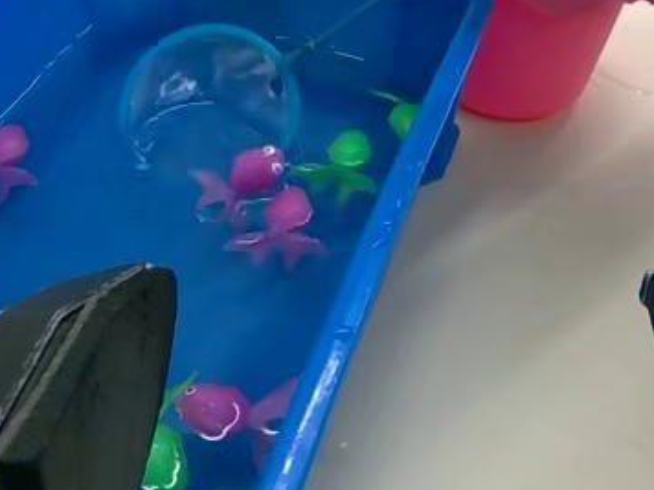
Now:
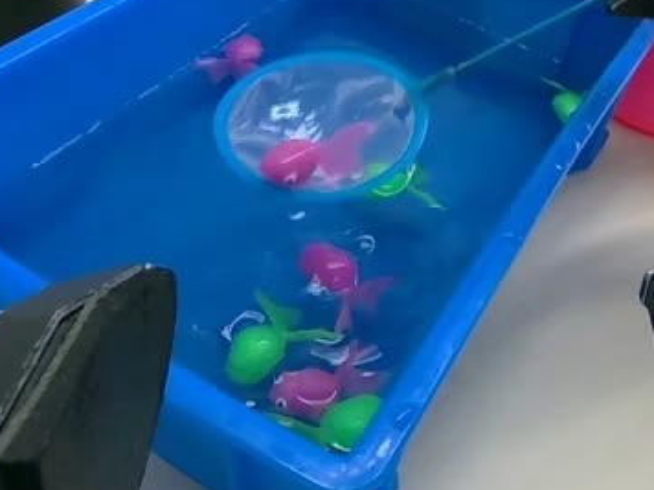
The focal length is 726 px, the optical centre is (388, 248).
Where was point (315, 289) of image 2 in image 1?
hidden
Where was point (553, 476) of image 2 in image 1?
out of view
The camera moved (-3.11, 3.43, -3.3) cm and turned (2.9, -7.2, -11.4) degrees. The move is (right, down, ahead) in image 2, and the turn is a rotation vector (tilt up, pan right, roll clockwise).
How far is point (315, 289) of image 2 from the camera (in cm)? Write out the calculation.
Same point in image 1: hidden, so can't triangulate
Depth by eye ≈ 28.2 cm
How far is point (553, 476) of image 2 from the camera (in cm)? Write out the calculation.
Same point in image 1: out of view, so can't triangulate
Depth by eye ≈ 26.5 cm
